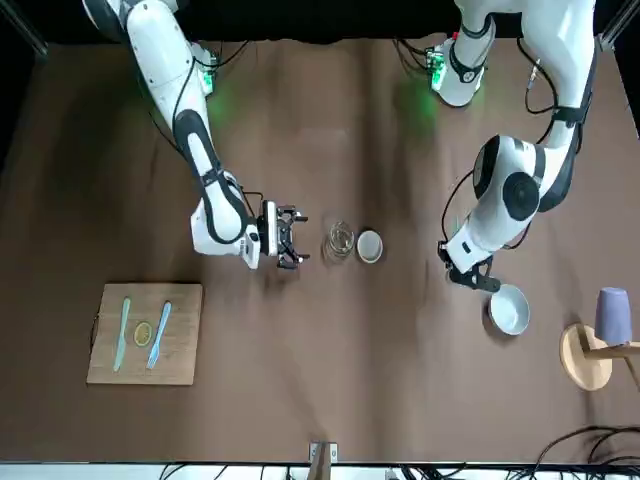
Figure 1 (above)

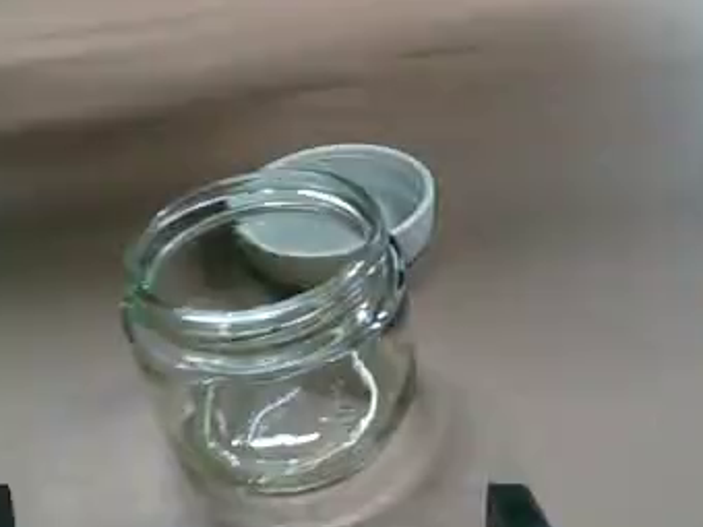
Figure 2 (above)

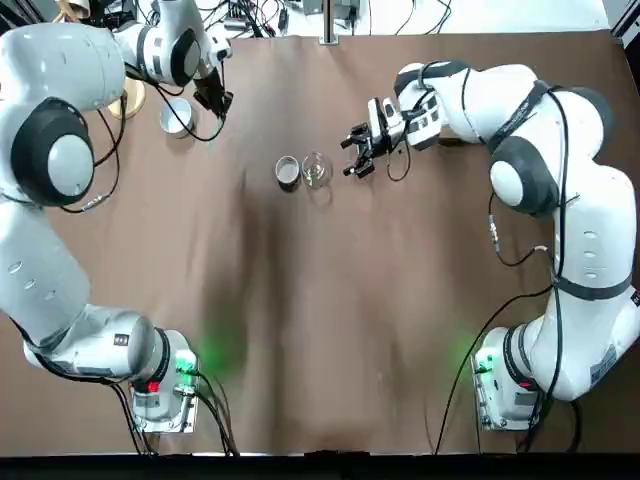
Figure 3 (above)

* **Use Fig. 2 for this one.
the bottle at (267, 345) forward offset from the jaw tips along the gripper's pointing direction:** 6 cm
